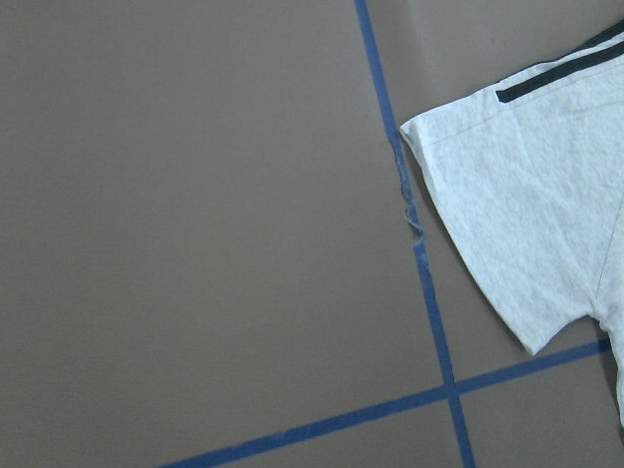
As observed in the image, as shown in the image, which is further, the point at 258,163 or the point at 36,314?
the point at 258,163

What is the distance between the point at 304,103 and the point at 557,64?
0.819 ft

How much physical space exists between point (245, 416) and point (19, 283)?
0.18 m

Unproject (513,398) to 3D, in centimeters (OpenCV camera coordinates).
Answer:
(16.1, 13.1, 36.9)

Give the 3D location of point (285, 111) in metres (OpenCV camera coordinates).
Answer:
(-0.022, -0.100, 0.379)

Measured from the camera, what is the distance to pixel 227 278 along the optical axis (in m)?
0.34

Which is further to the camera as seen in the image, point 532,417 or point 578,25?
point 578,25

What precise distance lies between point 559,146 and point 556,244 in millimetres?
93

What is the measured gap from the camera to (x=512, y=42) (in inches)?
17.16

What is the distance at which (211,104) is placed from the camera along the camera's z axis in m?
0.37

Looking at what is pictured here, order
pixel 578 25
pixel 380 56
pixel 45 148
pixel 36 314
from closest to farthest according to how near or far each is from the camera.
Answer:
pixel 36 314 → pixel 45 148 → pixel 380 56 → pixel 578 25

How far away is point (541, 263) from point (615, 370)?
0.11 m

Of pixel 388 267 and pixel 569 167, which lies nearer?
pixel 388 267

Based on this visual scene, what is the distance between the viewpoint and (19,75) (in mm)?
344

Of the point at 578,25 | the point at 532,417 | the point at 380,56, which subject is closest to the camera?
the point at 532,417

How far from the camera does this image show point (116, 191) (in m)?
0.34

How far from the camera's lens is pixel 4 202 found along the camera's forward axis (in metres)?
0.33

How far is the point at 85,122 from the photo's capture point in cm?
34.7

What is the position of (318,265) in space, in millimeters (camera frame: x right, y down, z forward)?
(5, 25, 360)

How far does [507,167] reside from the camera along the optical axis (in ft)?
1.34

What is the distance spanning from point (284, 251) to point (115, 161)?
143mm

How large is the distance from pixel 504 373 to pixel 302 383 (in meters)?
0.17

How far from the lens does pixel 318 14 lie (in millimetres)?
402
